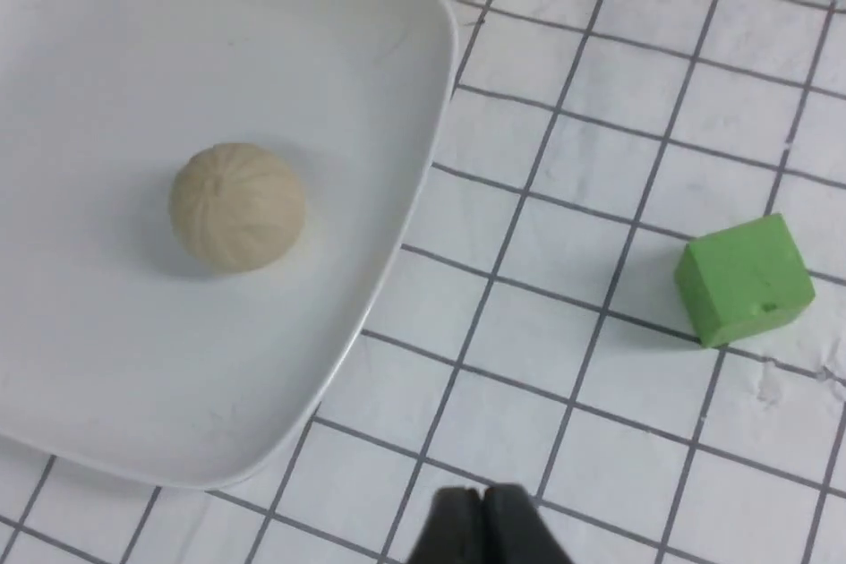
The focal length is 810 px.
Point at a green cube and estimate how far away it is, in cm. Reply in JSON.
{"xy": [744, 283], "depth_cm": 28.8}
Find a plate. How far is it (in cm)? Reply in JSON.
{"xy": [44, 316], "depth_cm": 34.4}
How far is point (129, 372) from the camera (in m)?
0.33
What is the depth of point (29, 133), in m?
0.37
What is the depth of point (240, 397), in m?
0.32
